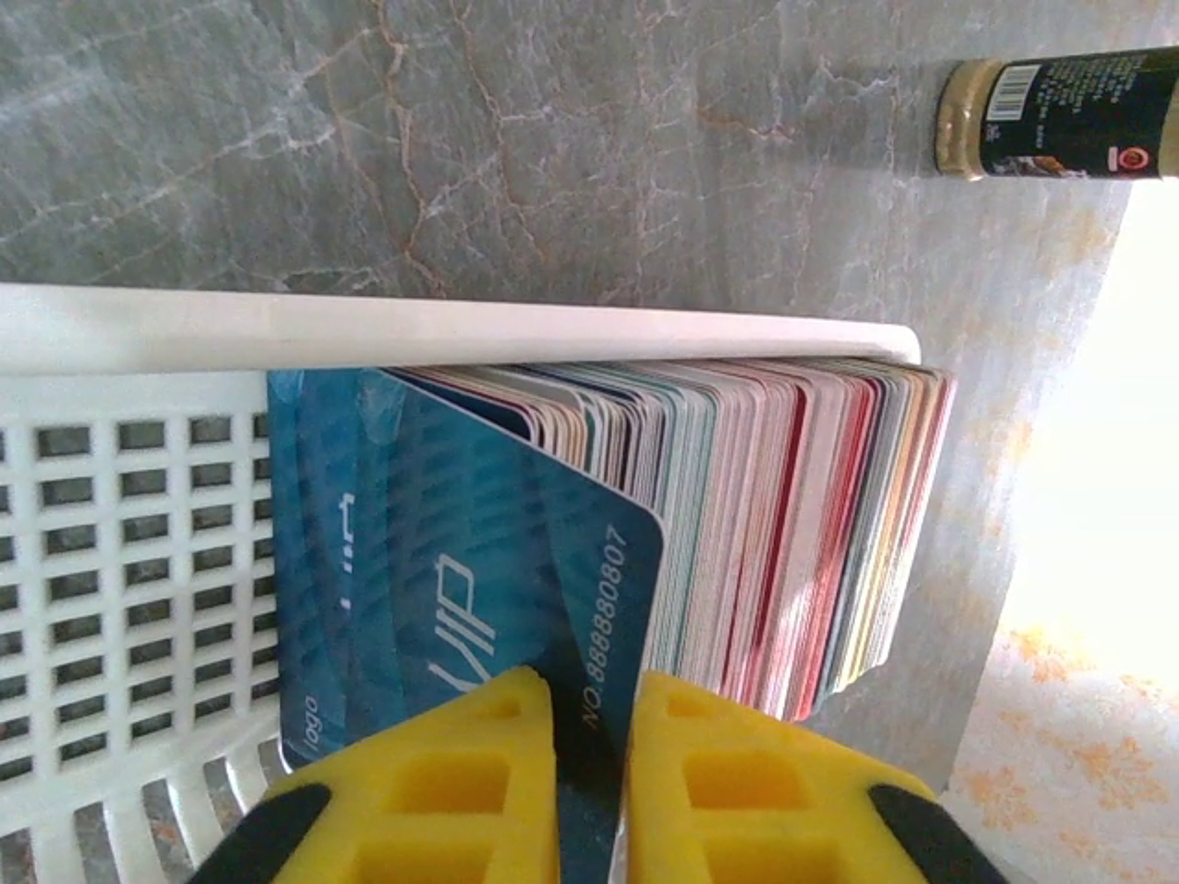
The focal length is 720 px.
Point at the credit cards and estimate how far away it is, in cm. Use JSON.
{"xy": [776, 533], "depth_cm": 13.5}
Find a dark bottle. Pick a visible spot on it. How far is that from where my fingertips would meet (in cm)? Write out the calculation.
Where the fingertips would meet: pixel (599, 706), depth ~ 9.3 cm
Dark bottle: pixel (1050, 113), depth ~ 21.9 cm
Ahead = object depth - fingertip depth = 21.9 - 9.3 = 12.6 cm
Right of the fingertips ~ 13.9 cm
Down from the fingertips ~ -13.5 cm
Total distance = sqrt(ahead**2 + right**2 + down**2) = sqrt(12.6**2 + 13.9**2 + (-13.5)**2) = 23.1 cm
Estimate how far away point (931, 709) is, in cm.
48.2
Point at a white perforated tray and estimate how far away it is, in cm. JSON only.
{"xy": [128, 555], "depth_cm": 10.9}
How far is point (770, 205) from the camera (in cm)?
19.7
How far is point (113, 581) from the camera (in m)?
0.108
